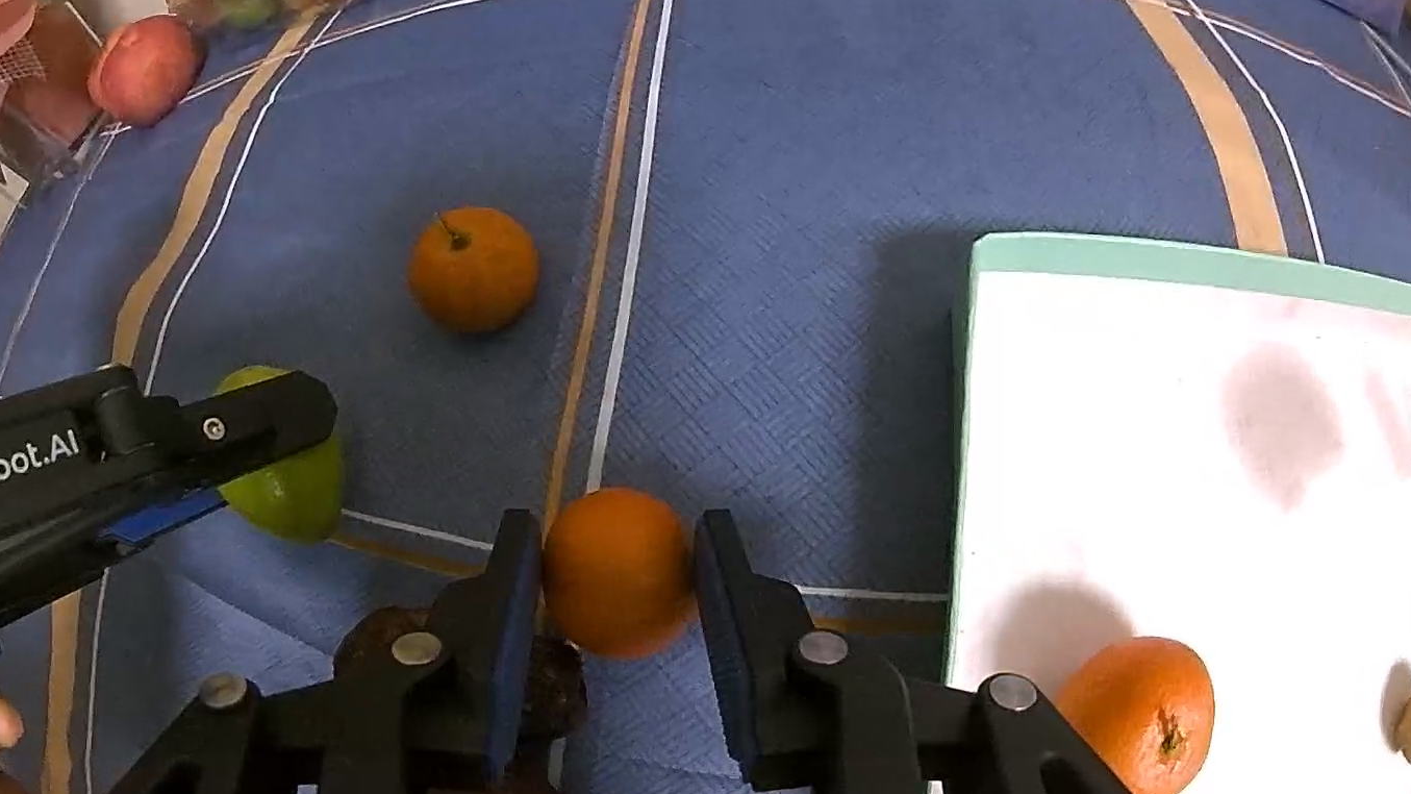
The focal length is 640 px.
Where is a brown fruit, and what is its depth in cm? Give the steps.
Position in the image: (472, 272)
Endpoints: (429, 314), (519, 224)
Size in pixels = sqrt((519 - 429)**2 + (314 - 224)**2) = 127 px
Actual size ~ 3.5 cm
Distance from the camera = focal length * actual size / size in pixels = 640 * 3.5 / 127 = 17.6 cm
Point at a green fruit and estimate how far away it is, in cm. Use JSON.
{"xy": [293, 497], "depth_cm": 14.1}
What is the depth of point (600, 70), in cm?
20.9
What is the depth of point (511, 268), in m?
0.165
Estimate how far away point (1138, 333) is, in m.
0.124
